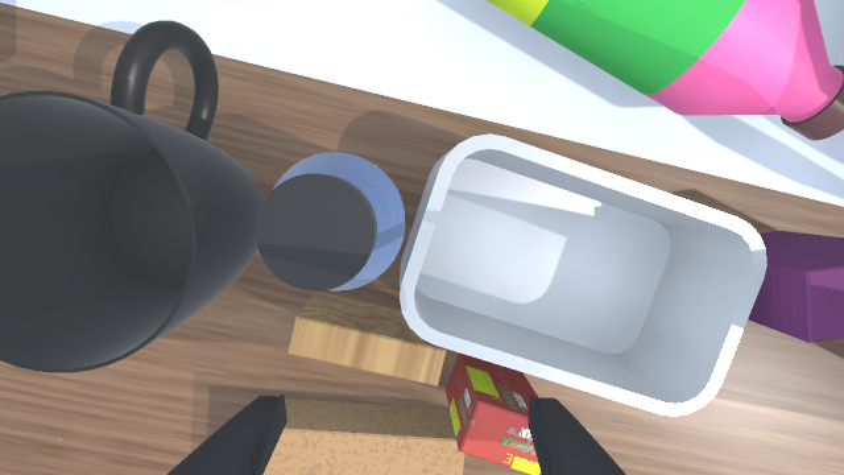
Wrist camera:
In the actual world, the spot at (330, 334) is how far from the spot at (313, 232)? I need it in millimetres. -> 89
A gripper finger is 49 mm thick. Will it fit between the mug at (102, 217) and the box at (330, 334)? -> No.
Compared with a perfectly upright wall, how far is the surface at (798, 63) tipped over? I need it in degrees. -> 58
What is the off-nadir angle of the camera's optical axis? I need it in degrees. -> 6
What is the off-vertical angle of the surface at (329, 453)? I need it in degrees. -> 90
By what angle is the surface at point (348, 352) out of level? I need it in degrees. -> 0
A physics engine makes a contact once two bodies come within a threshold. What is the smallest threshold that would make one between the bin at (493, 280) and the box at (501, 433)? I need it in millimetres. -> 17
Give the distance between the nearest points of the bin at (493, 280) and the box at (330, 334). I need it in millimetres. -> 5
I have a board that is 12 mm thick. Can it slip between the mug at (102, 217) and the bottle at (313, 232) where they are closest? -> Yes.
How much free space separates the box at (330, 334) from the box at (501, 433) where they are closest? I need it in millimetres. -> 15
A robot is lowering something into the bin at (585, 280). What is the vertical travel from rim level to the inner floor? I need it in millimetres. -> 58
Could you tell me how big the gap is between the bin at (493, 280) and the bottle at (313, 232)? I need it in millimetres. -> 5
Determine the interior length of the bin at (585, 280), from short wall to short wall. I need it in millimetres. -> 125
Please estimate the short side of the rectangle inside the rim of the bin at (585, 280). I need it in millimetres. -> 74
